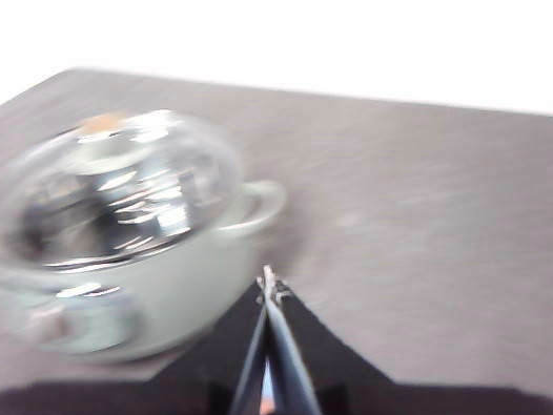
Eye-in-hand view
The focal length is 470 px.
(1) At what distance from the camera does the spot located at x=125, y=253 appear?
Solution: I'd estimate 367 millimetres.
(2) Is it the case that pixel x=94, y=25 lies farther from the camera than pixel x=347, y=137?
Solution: yep
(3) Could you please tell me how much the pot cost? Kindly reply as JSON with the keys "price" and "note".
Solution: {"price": null, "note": "The price can't be told from the photo."}
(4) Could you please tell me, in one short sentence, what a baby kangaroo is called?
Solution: A baby kangaroo is called a joey.
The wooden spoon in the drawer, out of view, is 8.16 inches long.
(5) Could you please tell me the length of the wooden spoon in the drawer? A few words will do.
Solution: 8.16 inches
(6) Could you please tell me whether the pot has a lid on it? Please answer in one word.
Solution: Yes
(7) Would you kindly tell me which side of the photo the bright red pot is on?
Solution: The pot is pale green, not red; it's on the left.
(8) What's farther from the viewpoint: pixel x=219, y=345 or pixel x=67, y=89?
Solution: Pixel x=67, y=89 is farther.
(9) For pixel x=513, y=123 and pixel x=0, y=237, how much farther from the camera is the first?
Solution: 308 millimetres farther.
